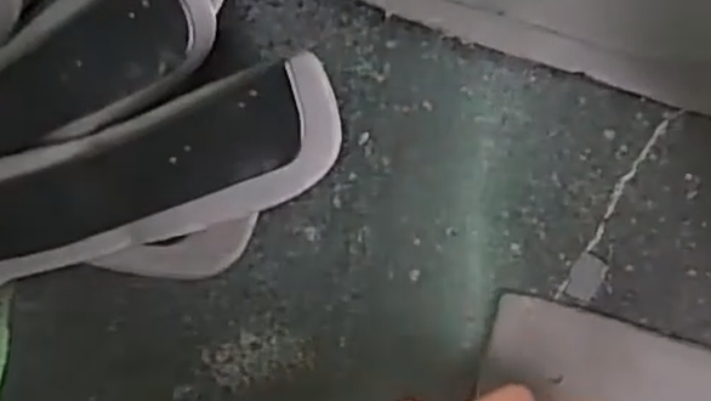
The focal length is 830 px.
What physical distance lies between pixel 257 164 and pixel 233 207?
0.054 feet

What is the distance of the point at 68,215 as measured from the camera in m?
0.264

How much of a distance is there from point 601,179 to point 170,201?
5.06 inches

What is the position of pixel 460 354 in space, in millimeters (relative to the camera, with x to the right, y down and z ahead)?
(32, 46, 248)

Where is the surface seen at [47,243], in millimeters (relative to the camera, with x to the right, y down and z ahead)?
(-89, 12, 268)

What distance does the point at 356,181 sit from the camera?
0.260 metres

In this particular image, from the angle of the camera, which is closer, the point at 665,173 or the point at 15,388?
the point at 665,173

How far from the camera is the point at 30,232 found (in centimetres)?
26.8

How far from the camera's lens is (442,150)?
0.254 m

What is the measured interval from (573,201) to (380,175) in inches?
2.36

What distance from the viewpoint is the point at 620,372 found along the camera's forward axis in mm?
234

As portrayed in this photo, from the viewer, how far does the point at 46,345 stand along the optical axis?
10.86 inches

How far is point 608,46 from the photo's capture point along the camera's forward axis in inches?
9.22

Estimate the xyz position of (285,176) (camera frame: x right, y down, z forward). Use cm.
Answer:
(-1.9, -0.7, 25.1)

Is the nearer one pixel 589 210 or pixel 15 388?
pixel 589 210

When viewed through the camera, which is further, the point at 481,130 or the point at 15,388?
the point at 15,388

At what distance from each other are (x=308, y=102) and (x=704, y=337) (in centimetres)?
13.5

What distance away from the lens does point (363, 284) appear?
257 millimetres

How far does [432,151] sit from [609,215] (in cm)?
5.8

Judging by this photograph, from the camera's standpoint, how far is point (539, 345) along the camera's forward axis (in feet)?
0.793
